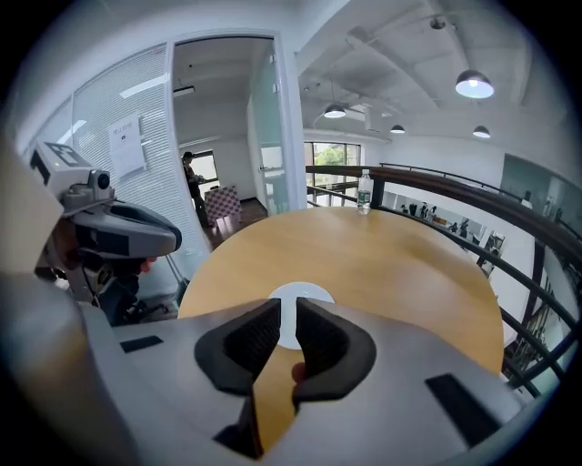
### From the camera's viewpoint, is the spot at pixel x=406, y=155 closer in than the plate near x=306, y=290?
No

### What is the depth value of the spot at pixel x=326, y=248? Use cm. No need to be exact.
46 centimetres

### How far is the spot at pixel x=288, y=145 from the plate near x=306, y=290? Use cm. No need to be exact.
117 centimetres

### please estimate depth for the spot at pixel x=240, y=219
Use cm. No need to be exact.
289 centimetres

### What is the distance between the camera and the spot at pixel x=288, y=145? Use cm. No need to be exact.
108 centimetres

